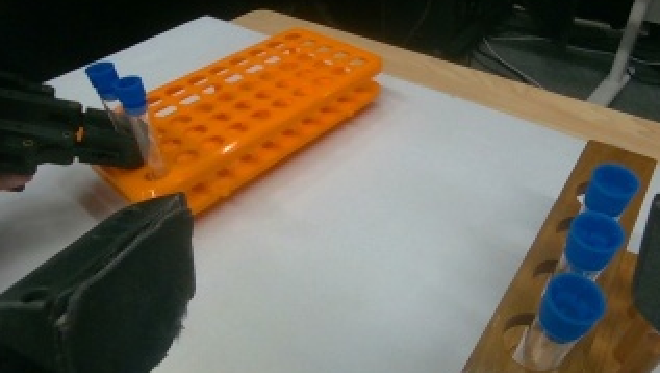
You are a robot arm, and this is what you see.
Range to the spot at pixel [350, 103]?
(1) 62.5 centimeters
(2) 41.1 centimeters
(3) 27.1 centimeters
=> (2)
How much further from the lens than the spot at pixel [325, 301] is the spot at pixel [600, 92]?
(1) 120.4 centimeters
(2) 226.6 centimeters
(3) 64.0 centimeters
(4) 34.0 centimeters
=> (1)
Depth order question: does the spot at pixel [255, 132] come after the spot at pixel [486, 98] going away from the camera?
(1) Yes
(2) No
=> (2)
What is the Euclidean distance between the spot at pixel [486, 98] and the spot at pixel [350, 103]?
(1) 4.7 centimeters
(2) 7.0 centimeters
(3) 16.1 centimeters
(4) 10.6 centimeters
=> (3)
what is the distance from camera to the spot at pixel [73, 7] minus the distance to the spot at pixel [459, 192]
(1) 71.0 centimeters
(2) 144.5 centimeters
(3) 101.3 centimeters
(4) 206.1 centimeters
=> (1)
